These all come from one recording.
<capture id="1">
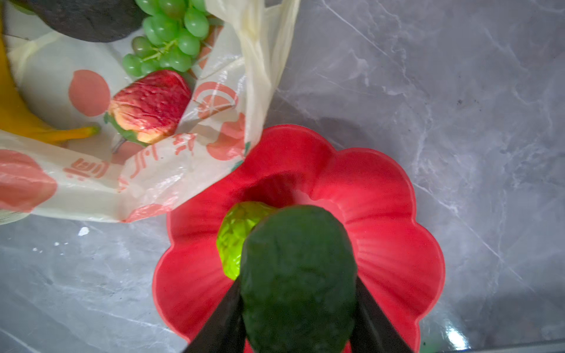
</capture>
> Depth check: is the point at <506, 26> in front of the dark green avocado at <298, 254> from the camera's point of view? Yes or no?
No.
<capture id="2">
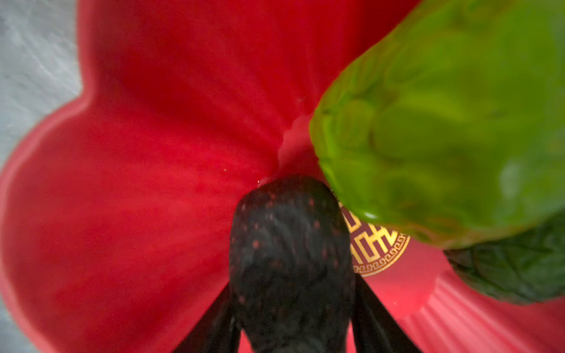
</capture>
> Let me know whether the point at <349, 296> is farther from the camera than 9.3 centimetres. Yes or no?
No.
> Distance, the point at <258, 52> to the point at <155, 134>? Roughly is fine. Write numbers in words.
Five centimetres.
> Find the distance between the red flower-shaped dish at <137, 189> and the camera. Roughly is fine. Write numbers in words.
Seven centimetres.
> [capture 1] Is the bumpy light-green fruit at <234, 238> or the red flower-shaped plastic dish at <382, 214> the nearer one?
The bumpy light-green fruit.
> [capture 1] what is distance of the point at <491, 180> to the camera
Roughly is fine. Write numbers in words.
Twenty-one centimetres.
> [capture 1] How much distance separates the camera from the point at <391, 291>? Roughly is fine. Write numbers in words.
Twenty centimetres.
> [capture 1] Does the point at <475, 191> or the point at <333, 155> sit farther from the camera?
The point at <475, 191>.
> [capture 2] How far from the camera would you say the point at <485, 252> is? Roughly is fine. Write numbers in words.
Seven centimetres.
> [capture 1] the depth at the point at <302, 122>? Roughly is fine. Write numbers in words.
Twenty-one centimetres.
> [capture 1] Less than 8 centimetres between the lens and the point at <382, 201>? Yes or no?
No.
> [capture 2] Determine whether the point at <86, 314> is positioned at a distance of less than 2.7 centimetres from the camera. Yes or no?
No.
